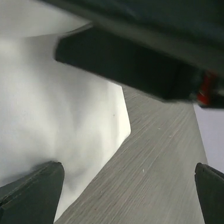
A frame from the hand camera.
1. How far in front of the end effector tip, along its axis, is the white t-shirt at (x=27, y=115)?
roughly 3cm
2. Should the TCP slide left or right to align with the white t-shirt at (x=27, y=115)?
left
